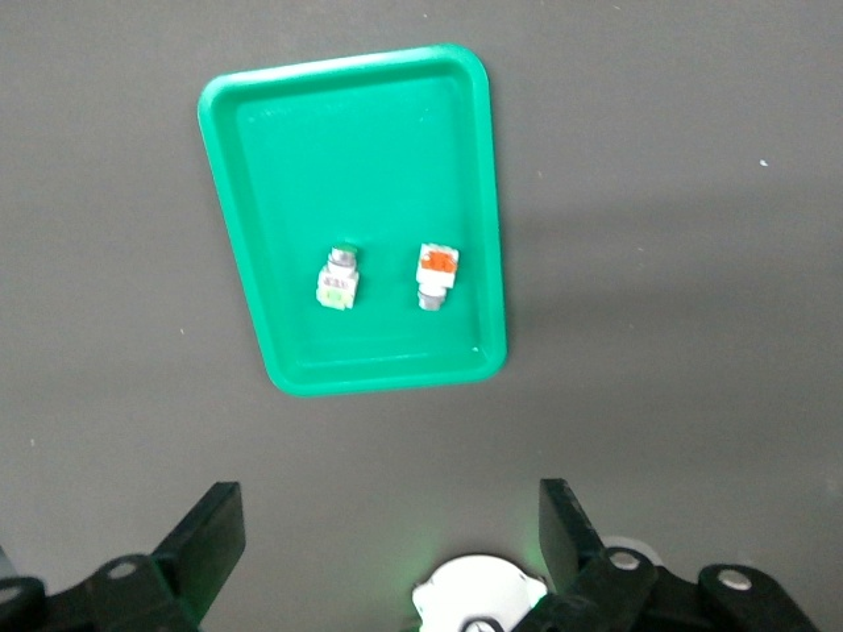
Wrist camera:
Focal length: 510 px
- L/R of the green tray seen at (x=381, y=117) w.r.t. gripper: left
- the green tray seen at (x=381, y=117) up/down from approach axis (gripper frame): 22.7 centimetres up
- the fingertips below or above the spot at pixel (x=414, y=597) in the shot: above
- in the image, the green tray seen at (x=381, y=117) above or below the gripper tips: above
